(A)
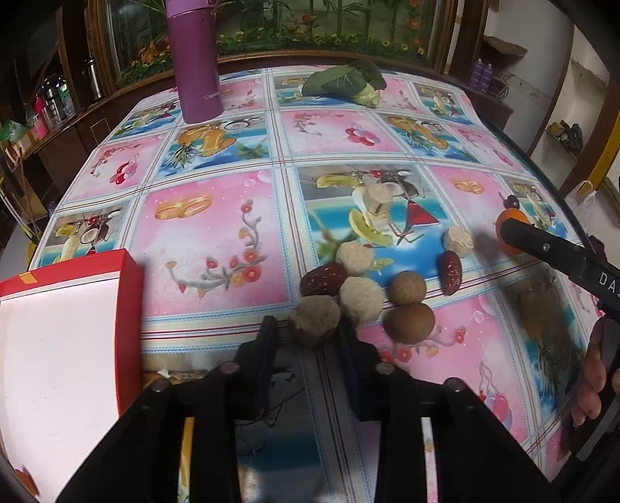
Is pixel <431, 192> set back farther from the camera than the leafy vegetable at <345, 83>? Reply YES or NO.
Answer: NO
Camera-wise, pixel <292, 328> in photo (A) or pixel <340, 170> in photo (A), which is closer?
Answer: Pixel <292, 328> in photo (A), it seems.
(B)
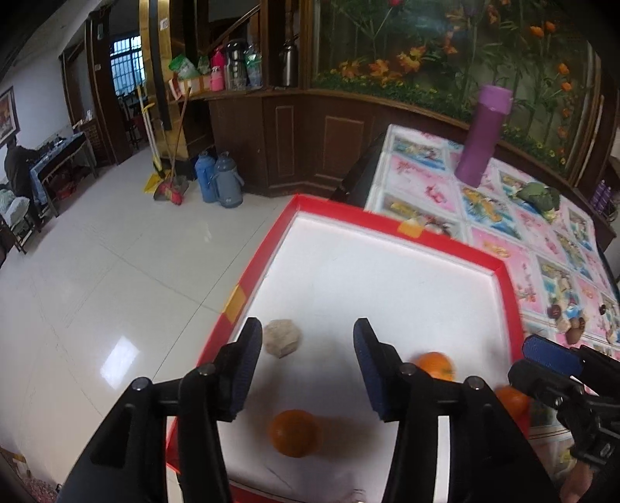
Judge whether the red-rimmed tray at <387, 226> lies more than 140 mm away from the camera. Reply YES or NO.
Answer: YES
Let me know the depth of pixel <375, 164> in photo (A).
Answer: It's 217 mm away.
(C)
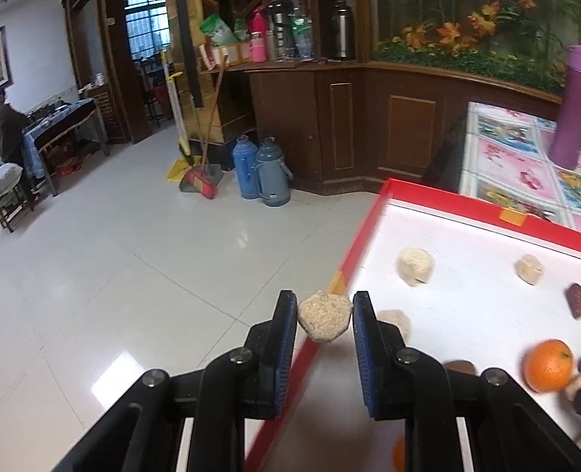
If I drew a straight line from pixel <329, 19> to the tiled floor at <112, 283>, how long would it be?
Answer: They're about 1772 mm apart.
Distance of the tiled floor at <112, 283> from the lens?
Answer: Its depth is about 1356 mm.
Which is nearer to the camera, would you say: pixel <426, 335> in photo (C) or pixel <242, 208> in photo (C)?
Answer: Looks like pixel <426, 335> in photo (C).
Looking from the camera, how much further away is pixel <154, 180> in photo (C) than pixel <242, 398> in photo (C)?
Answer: That's about 2102 mm.
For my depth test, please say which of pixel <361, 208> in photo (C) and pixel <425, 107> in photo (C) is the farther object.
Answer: Pixel <361, 208> in photo (C) sits farther back.
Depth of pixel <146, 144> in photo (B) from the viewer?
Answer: Roughly 2661 mm.
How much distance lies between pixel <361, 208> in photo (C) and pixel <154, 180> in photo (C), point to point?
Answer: Roughly 1627 mm.
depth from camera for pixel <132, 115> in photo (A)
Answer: 307 mm from the camera.
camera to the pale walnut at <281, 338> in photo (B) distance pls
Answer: I'd say 154 mm.
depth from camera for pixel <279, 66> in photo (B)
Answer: 1093 mm.
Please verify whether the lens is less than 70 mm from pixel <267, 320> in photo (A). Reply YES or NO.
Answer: NO
